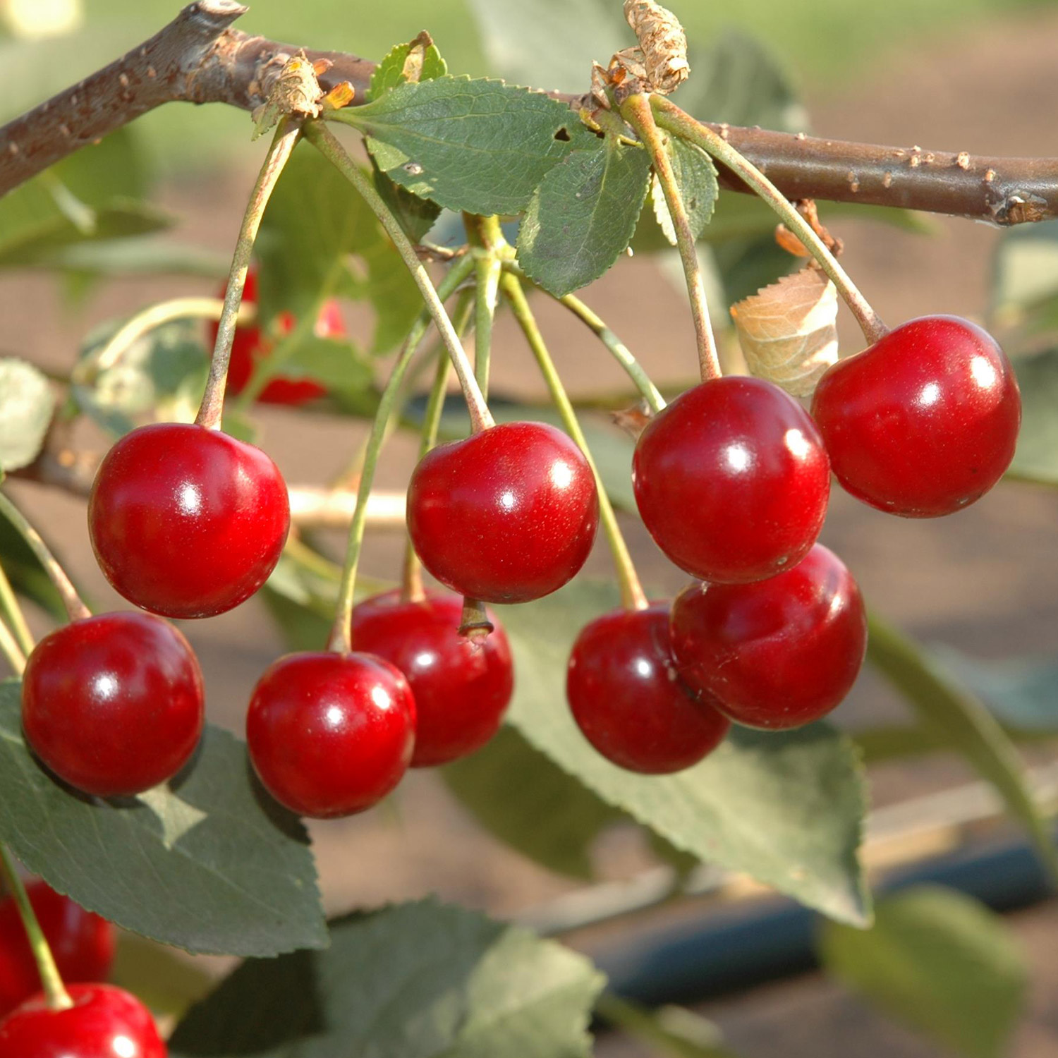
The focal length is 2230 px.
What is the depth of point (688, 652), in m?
0.238
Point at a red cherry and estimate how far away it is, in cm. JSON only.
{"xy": [922, 418], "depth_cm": 21.2}
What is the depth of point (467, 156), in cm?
22.4
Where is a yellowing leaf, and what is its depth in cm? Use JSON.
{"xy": [791, 330], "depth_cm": 22.9}
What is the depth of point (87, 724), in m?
0.229
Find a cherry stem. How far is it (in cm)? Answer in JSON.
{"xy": [374, 448], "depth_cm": 23.3}
